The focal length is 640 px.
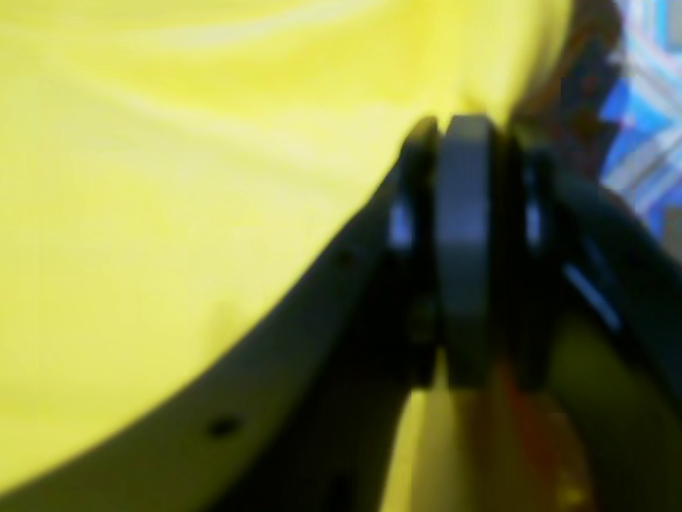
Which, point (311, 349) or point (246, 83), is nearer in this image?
point (311, 349)

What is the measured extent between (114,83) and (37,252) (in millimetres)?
45

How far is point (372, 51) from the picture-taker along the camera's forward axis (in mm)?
150

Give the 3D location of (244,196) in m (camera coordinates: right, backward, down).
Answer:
(-0.022, -0.160, -0.014)

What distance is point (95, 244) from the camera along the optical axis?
0.171m

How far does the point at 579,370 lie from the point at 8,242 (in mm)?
148

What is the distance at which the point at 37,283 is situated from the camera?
17.5 centimetres

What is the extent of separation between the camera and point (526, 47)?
5.01 inches

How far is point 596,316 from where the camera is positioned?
74 mm

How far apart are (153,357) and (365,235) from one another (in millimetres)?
89

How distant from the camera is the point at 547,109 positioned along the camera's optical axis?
0.145 metres

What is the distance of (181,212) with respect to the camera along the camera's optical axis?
0.165 meters

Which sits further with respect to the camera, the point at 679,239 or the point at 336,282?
the point at 679,239

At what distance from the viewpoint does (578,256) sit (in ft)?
0.262

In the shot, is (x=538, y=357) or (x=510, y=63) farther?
(x=510, y=63)

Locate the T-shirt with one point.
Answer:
(30, 83)

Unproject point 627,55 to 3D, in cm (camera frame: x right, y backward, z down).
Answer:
(6.8, -14.0, -4.8)

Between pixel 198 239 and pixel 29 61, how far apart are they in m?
0.071
